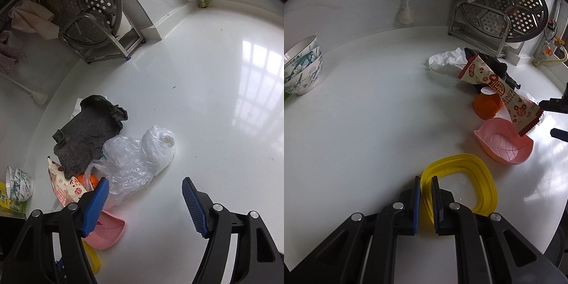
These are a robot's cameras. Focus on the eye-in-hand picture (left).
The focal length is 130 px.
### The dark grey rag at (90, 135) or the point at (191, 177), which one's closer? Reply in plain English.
The point at (191, 177) is the nearer one.

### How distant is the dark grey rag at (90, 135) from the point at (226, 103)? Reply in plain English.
The distance is about 193 mm.

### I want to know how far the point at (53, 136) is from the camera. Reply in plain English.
Depth: 195 mm.

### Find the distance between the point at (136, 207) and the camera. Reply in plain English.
It's 153 mm away.

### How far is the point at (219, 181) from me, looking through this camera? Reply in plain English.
About 120 mm.

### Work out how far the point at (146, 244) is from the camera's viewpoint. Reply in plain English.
Close to 129 mm.

